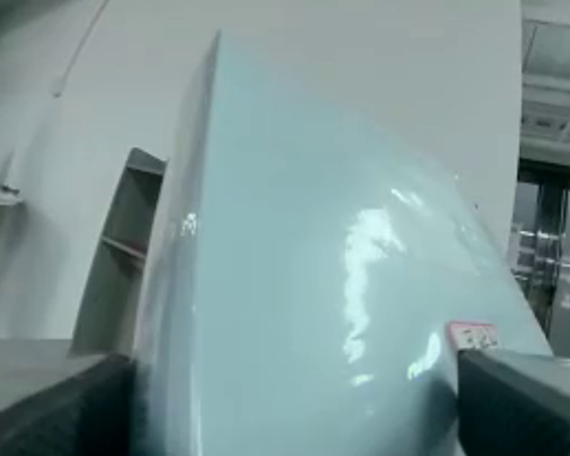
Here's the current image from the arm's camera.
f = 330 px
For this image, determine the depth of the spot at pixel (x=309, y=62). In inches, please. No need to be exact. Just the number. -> 35
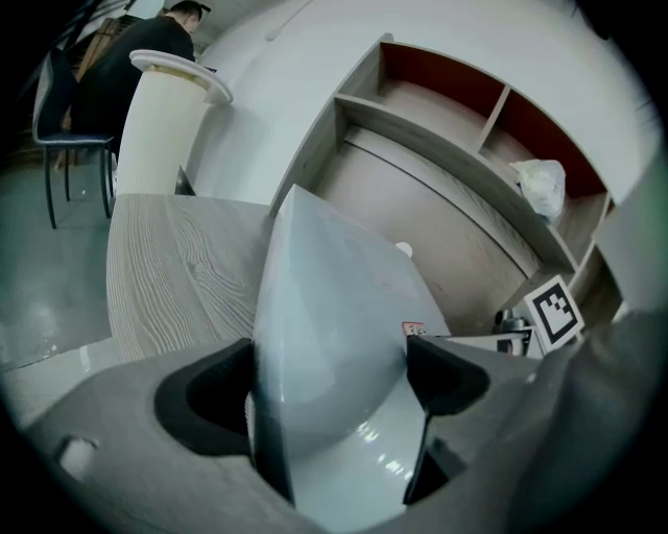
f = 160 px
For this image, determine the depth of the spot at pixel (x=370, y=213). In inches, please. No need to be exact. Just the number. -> 16
